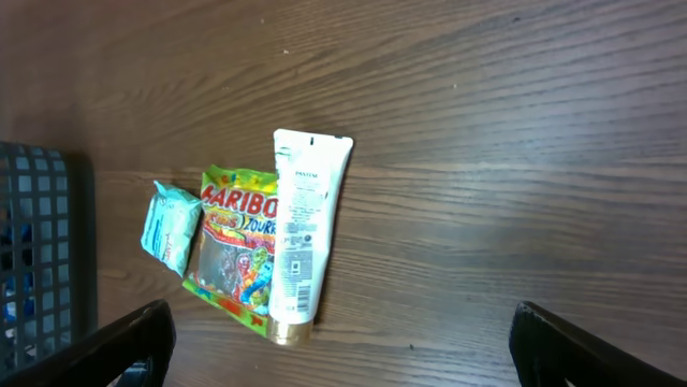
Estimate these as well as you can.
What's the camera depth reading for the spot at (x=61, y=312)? 0.550 m
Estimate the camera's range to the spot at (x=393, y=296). 0.337 m
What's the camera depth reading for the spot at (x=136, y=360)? 0.079 m
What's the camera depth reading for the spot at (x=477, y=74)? 0.292 m
